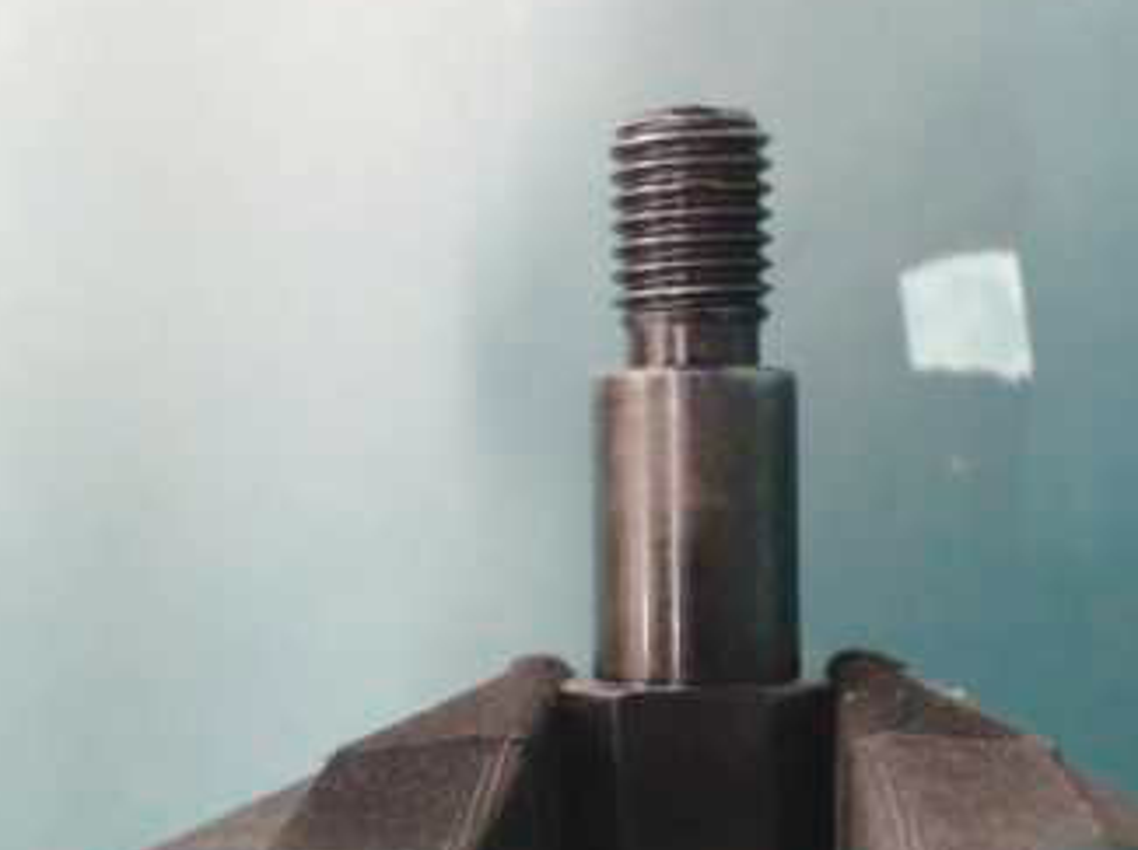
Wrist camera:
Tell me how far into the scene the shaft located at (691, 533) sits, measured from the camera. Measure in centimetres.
~14.6 centimetres
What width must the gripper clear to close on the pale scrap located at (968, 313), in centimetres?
~1.1 centimetres
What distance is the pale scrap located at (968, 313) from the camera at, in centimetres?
~19.7 centimetres
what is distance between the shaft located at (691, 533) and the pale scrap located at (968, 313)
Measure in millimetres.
~60 millimetres
